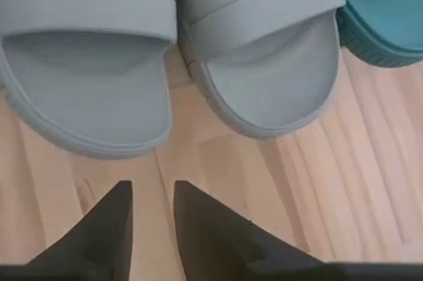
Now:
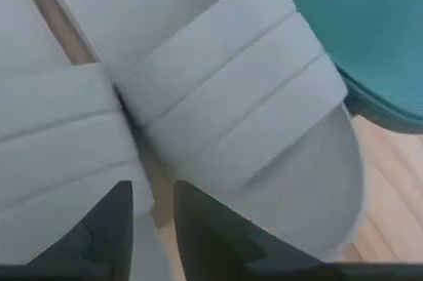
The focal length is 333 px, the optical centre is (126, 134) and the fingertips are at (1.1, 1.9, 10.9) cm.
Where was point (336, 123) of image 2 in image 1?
[327, 36]
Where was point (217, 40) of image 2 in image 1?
out of view
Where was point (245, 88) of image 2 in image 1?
out of view
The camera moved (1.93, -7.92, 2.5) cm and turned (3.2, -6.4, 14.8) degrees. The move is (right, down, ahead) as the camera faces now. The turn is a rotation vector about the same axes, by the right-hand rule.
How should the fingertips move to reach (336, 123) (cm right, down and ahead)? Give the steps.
Same point in image 1: (327, 36)
Lens distortion: small
With the camera's turn undone = (327, 36) rotated by (-3.2, 6.4, -14.8) degrees = (344, -6)
Disparity in y = -6 - 123 = -129 px
Pixels from centre = -6 - 134 = -140 px
Depth = (focal length · move down - pixels from centre · move ahead) / disparity = (333 · (-7.92) - (-140) · 2.5) / (-129) = (-2637.36 - (-350)) / (-129) = -2287.36 / (-129) = 17.7 cm
Right of the camera = (x - centre x) · depth / focal length = (336 - 126) · 17.7 / 333 = 11.2 cm
Down from the camera = (y - centre y) · depth / focal length = (123 - 134) · 17.7 / 333 = -0.6 cm
Offset = (right, down, depth) - fingertips = (11.2, -0.6, 17.7) - (1.1, 1.9, 10.9) = (10.1, -2.5, 6.8) cm
Is that point where the fingertips would close? no
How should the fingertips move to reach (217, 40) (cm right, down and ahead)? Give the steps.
Same point in image 1: out of view, so can't triangulate
Estimated depth ≈ 14.6 cm
Right of the camera = (x - centre x) · depth / focal length = (217 - 126) · 14.6 / 333 = 4.0 cm
Down from the camera = (y - centre y) · depth / focal length = (40 - 134) · 14.6 / 333 = -4.1 cm
Offset = (right, down, depth) - fingertips = (4.0, -4.1, 14.6) - (1.1, 1.9, 10.9) = (2.9, -6.0, 3.7) cm
Is that point where the fingertips would close? no
